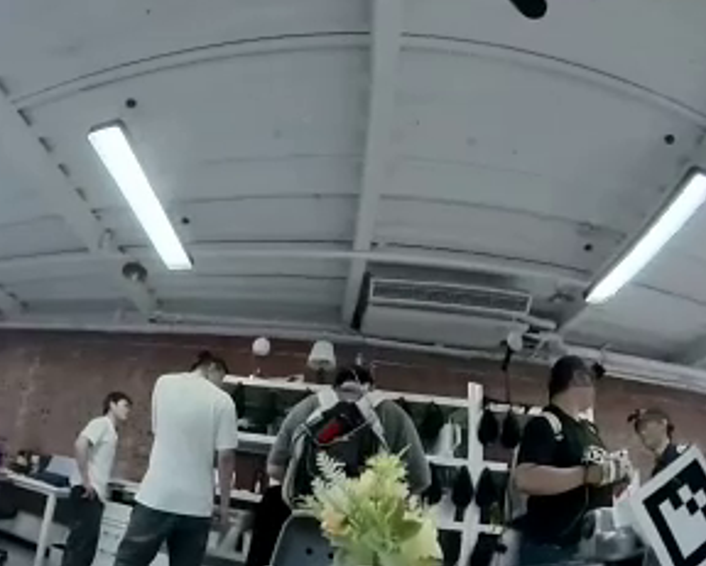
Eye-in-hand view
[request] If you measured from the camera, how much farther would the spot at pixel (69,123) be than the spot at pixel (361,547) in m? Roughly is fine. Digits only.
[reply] 1.6
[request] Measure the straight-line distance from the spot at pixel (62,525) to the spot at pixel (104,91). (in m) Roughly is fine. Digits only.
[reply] 3.6
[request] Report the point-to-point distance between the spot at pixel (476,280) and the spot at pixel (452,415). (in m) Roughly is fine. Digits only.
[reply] 1.1
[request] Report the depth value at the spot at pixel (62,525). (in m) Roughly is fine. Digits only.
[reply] 2.1
